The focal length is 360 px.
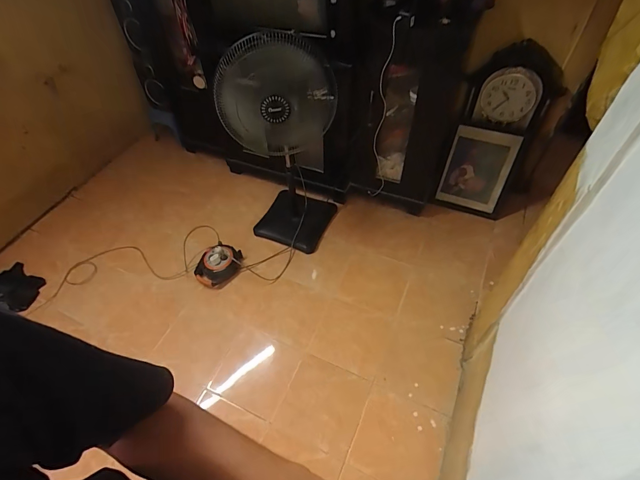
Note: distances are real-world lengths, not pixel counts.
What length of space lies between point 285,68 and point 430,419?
1344 millimetres

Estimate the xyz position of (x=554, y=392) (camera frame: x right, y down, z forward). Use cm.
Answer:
(41.5, 27.2, 67.2)

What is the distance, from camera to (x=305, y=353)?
153.0 centimetres

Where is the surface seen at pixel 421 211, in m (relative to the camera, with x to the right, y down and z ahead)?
(0.525, -0.150, 1.929)

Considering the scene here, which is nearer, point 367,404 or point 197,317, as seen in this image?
point 367,404

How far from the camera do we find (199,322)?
1.61 metres

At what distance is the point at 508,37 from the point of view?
156.0 centimetres

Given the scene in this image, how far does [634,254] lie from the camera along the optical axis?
55.7 cm

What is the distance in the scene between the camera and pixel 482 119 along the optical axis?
1.80m

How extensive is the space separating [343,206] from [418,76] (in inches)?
28.03

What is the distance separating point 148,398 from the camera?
348 millimetres

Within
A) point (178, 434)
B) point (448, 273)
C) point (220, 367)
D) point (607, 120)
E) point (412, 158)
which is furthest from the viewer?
point (412, 158)

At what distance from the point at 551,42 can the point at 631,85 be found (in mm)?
1012

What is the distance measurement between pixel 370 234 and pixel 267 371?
820mm

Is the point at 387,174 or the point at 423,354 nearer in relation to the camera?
the point at 423,354

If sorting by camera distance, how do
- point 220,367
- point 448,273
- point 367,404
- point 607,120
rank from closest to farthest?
point 607,120 < point 367,404 < point 220,367 < point 448,273

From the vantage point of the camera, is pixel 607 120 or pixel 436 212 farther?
pixel 436 212

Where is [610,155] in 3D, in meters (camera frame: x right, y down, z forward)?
(0.561, -0.164, 0.740)

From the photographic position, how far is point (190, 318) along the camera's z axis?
162.0 centimetres

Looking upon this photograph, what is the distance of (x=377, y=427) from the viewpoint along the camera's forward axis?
52.94 inches

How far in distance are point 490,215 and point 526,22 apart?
2.862 feet

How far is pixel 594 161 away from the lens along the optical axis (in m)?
0.80

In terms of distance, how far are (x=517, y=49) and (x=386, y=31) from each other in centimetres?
67.9
